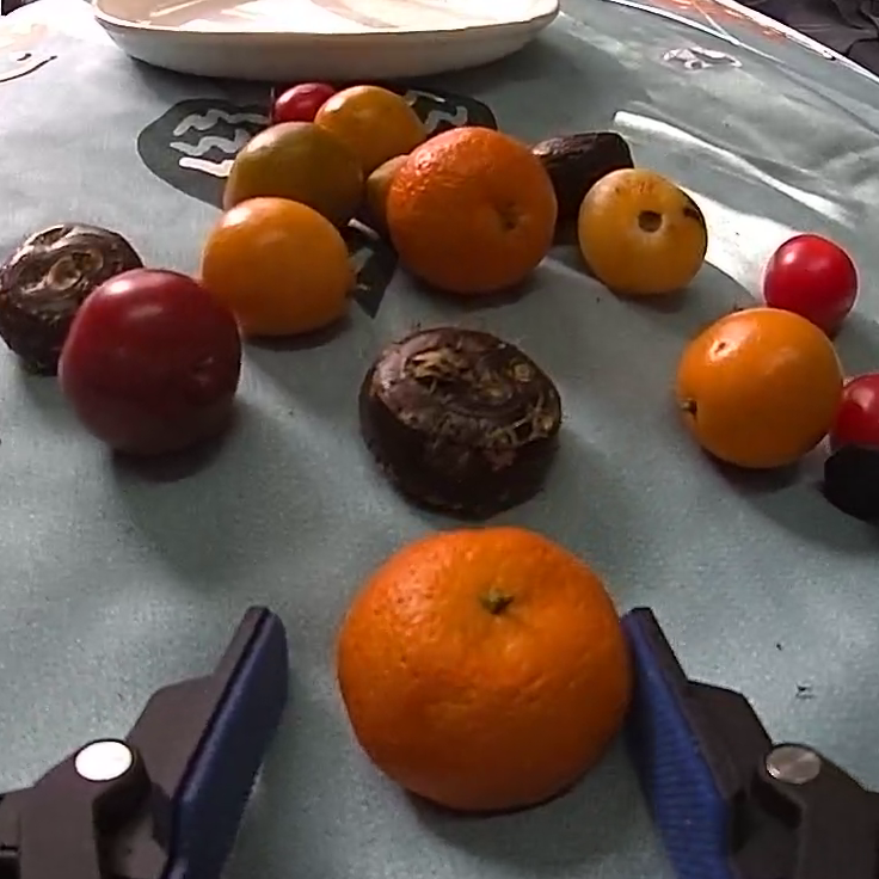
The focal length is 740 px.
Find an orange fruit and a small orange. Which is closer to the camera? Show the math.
Orange fruit: pixel (483, 664), depth ≈ 9.2 cm
Small orange: pixel (469, 206), depth ≈ 17.9 cm
Compare the depths: 9.2 < 17.9
Closer: orange fruit
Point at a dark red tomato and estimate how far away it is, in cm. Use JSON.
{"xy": [151, 357], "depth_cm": 13.4}
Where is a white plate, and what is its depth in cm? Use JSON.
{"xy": [317, 12], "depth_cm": 38.6}
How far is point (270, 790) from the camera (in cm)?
10.2
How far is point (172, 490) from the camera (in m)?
0.15
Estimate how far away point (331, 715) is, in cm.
11.4
